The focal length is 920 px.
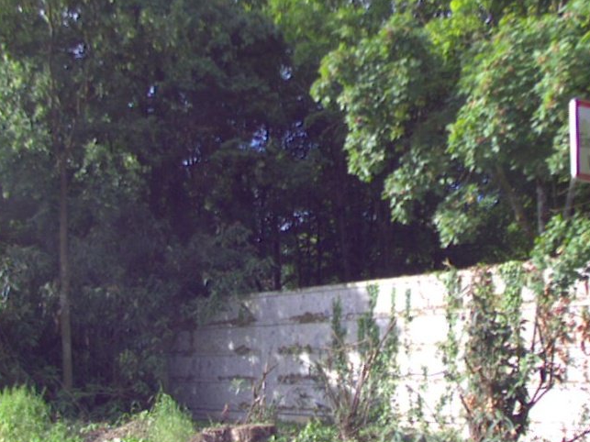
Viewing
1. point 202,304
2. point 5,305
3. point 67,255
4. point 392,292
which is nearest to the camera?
point 392,292

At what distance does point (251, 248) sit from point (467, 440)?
1153cm

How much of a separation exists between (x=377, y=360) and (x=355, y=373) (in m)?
1.58

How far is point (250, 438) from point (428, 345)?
5.70m

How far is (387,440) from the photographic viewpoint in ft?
29.4

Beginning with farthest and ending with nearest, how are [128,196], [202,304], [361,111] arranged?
1. [128,196]
2. [202,304]
3. [361,111]

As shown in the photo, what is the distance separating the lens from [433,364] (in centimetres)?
1480

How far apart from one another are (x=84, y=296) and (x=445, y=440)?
38.8 feet

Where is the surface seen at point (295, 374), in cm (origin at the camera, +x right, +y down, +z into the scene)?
(-1, 262, 1589)

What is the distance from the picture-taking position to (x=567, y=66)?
733cm

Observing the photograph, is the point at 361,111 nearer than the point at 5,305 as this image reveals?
Yes

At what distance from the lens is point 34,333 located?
21.1 meters

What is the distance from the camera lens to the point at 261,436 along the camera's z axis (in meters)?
9.92

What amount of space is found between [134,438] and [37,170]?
512 inches

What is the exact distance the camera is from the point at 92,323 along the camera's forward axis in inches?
799

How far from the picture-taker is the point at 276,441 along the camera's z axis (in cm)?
949

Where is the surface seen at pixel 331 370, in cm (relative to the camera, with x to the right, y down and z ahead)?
(65, 264, 1647)

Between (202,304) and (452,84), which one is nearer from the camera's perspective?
(452,84)

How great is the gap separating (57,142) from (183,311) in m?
4.98

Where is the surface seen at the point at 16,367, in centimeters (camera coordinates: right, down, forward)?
(-423, 216, 1353)

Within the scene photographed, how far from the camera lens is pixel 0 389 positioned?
1342 cm

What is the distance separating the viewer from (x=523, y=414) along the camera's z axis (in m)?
9.24
